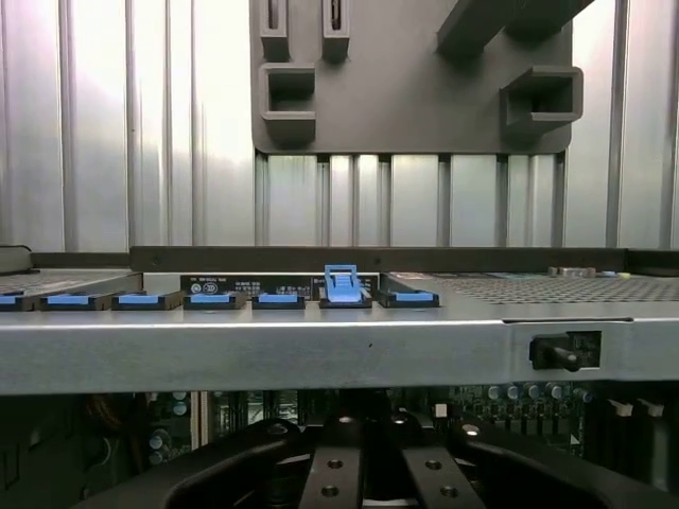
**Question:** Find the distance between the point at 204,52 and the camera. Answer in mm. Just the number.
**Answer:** 265

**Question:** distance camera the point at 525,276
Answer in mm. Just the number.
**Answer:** 242

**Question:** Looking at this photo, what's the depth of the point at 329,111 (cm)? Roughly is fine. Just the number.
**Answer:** 27

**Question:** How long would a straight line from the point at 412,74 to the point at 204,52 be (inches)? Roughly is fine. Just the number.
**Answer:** 5

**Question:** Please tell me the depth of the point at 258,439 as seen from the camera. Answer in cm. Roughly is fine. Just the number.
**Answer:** 10

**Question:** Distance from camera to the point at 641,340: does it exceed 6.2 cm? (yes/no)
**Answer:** Yes

